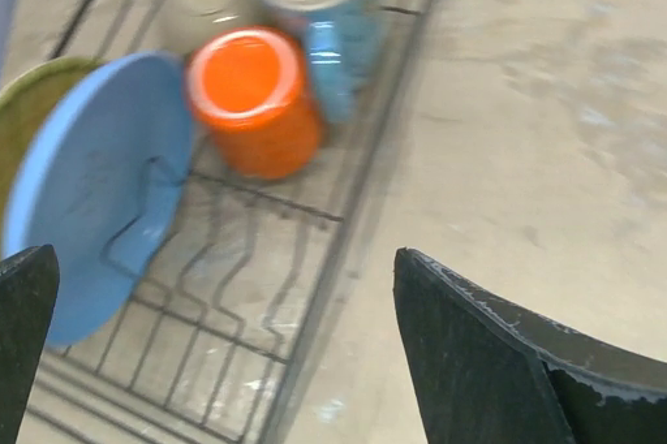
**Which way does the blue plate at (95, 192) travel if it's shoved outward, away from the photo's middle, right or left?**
left

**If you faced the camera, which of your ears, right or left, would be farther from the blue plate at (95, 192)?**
left

